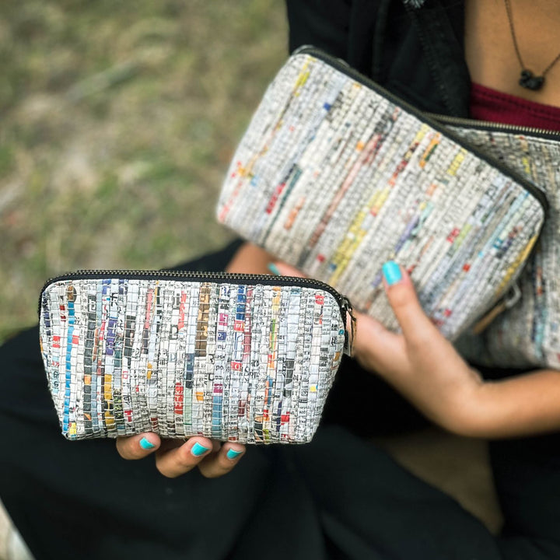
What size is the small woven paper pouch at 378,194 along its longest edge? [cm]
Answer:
I'd put the small woven paper pouch at 378,194 at 21.0 centimetres.
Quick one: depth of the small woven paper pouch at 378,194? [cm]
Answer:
Looks like 66.8 centimetres.
